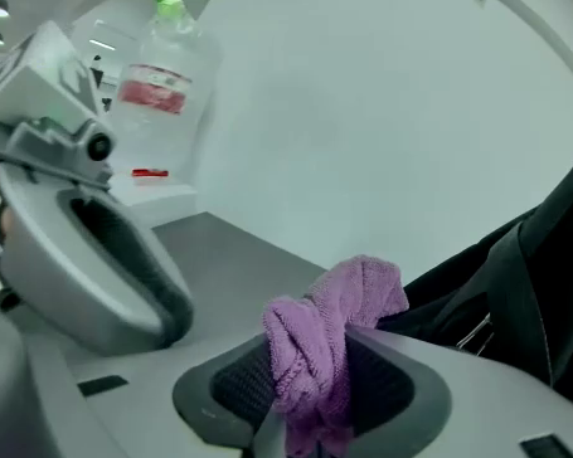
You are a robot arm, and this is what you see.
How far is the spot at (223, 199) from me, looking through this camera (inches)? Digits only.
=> 27.0
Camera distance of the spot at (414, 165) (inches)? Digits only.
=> 18.9
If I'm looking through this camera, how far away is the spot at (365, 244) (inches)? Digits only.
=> 23.2
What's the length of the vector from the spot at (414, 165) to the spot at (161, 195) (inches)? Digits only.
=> 29.3
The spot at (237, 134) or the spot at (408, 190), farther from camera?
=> spot at (237, 134)
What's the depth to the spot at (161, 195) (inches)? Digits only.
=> 19.8
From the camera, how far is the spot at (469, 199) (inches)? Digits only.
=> 17.6
